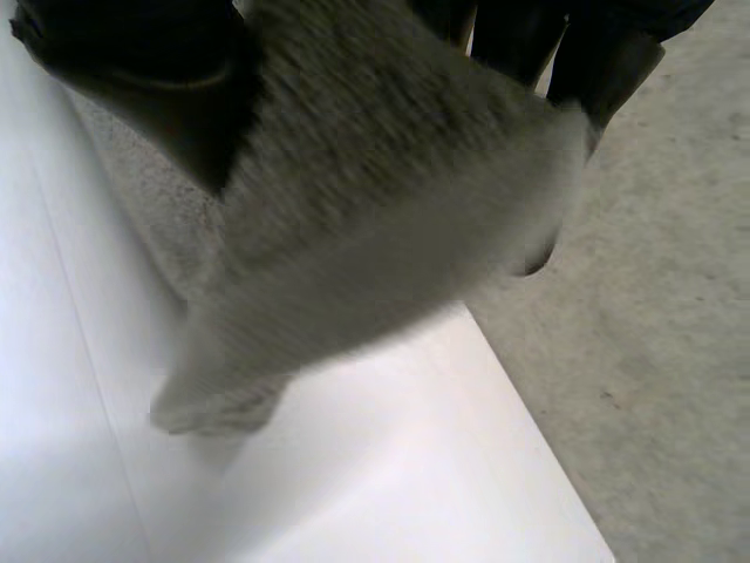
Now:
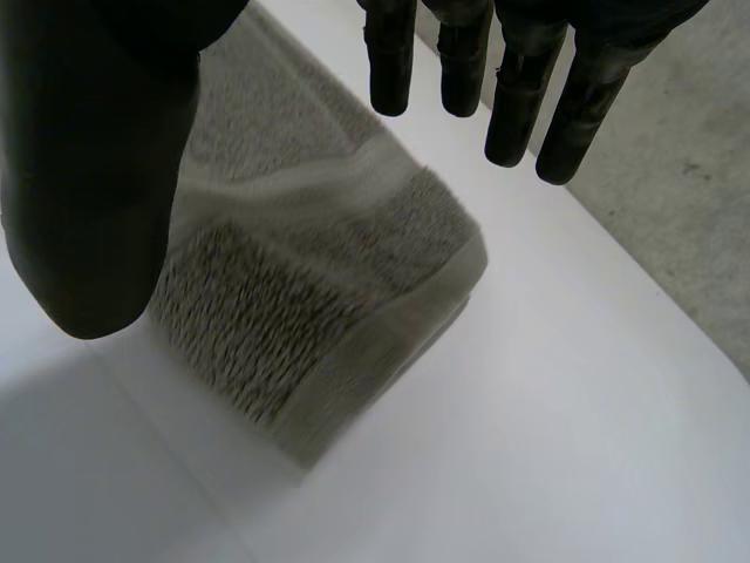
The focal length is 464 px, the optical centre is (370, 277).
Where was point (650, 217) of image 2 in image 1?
[572, 425]
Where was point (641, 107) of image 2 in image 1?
[575, 336]
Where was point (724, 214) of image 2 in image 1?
[628, 440]
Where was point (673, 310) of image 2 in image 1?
[577, 511]
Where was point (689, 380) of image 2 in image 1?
out of view
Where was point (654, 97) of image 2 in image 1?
[585, 332]
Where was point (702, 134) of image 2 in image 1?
[617, 371]
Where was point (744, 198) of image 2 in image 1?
[643, 432]
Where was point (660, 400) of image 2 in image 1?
out of view
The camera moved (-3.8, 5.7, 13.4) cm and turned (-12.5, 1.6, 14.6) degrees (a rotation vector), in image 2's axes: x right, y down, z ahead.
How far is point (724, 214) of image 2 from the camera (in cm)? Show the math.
Same point in image 1: (628, 440)
Lens distortion: small
Corrected for the turn = (628, 440) rotated by (12.5, -1.6, -14.6) degrees = (621, 268)
Disparity in x = 621 − 724 = -103 px
Pixels from centre = 621 − 370 = 251 px
Depth = (focal length × move right − pixels from centre × move ahead) / disparity = (464 × (-3.8) − 251 × 13.4) / (-103) = (-1763.2 − 3363.4) / (-103) = -5126.6 / (-103) = 49.8 cm
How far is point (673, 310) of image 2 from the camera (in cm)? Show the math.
Same point in image 1: (577, 511)
Lens distortion: small
Corrected for the turn = (577, 511) rotated by (12.5, -1.6, -14.6) degrees = (584, 342)
Disparity in x = 584 − 673 = -89 px
Pixels from centre = 584 − 370 = 214 px
Depth = (focal length × move right − pixels from centre × move ahead) / disparity = (464 × (-3.8) − 214 × 13.4) / (-89) = (-1763.2 − 2867.6) / (-89) = -4630.8 / (-89) = 52.0 cm
